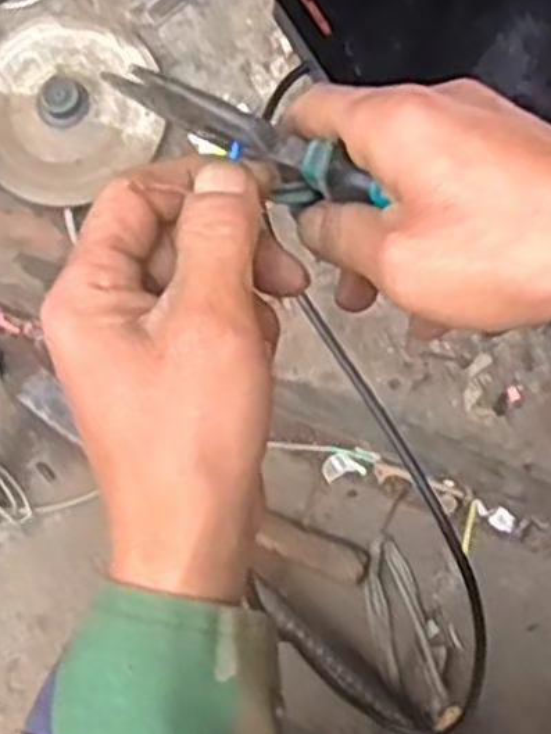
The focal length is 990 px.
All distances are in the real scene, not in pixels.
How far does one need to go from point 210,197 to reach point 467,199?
79 millimetres

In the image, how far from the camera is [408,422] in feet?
2.362

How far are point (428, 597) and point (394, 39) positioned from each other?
1.463 feet

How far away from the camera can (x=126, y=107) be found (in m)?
0.725

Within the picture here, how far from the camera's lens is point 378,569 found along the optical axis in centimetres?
83.1

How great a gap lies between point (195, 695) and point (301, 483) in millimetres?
571

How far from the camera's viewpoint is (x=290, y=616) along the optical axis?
801 millimetres

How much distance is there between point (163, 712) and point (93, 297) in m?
0.123

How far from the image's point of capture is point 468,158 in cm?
29.0

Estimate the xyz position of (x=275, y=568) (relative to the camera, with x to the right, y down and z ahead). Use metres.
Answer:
(0.000, 0.166, 0.816)

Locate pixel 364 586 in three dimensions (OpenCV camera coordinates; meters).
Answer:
(0.074, 0.183, 0.826)

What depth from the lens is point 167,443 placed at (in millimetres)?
284

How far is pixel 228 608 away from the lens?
0.290 m

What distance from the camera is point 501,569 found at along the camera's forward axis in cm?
83.8

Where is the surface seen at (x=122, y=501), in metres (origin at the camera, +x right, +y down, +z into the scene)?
(-0.045, 0.040, 0.291)

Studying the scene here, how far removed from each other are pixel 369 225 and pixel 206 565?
0.392ft

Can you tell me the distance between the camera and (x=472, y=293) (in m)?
0.292

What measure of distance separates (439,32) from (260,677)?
0.503m
